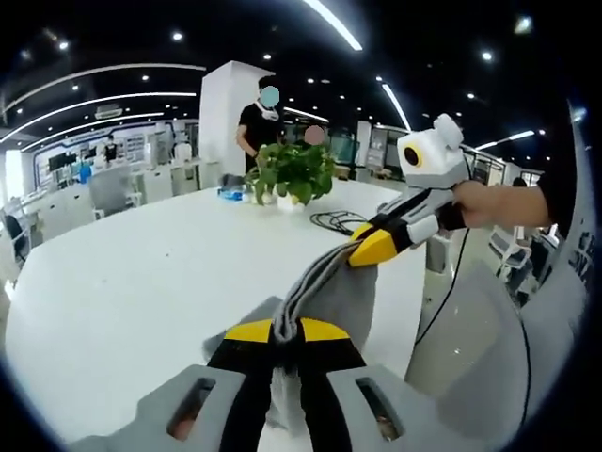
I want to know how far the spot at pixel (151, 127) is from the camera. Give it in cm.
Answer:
around 431 centimetres
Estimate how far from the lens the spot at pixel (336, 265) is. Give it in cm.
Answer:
around 18 centimetres
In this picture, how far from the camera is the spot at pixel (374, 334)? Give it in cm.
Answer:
around 30 centimetres
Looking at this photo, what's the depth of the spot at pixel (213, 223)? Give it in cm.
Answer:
around 68 centimetres
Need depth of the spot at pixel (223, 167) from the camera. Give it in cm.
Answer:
around 307 centimetres
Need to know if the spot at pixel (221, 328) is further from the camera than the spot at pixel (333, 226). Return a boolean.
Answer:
false
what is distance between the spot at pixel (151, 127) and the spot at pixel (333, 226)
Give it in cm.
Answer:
around 650 centimetres
